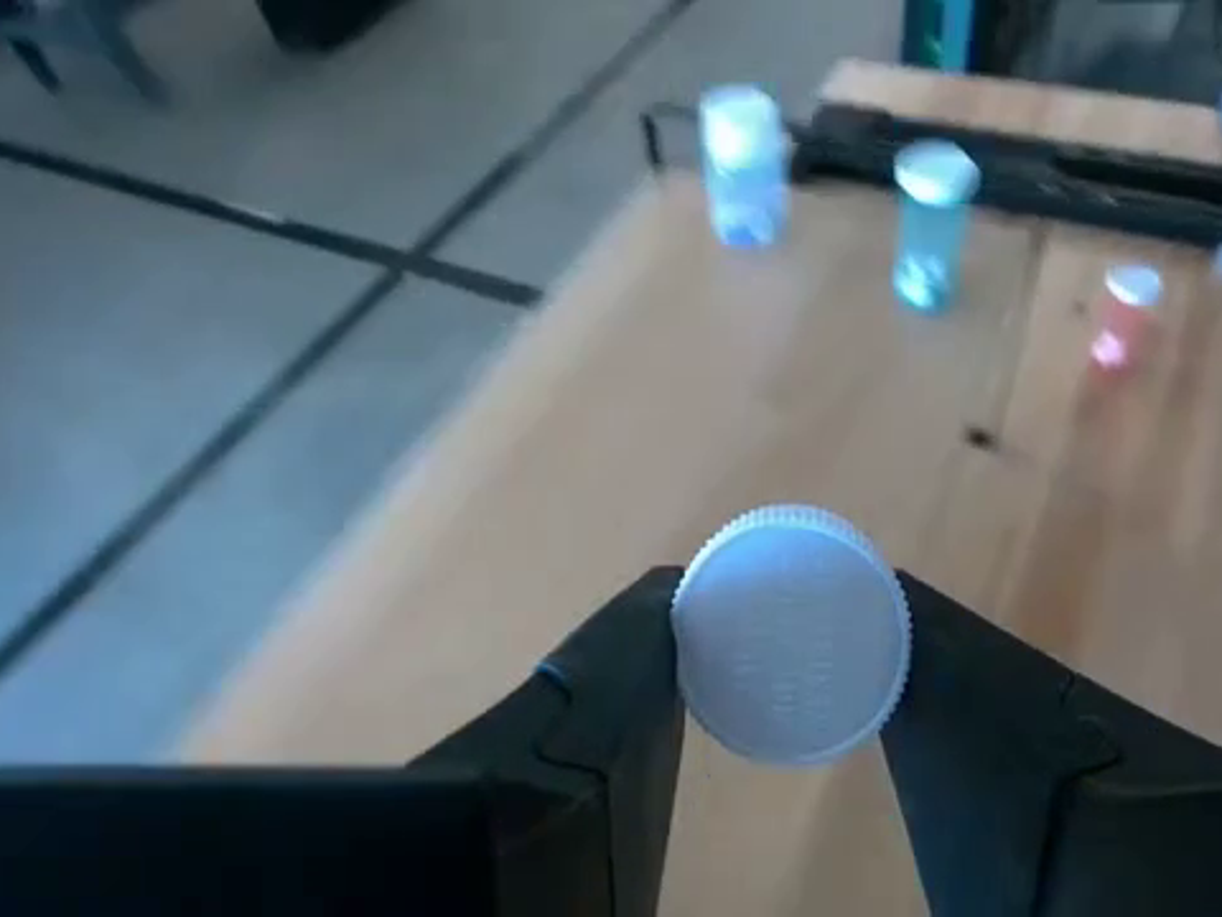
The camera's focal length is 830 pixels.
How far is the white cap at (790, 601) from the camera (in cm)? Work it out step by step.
Physical size ~ 2.8 cm
Edges: (790, 505), (790, 762)
Size in pixels = 762 - 505 = 257 px
Distance = focal length * physical size / size in pixels = 830 * 2.8 / 257 = 9.0 cm
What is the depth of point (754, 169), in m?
0.356
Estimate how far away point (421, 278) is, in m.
1.966
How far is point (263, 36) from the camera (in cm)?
295.3
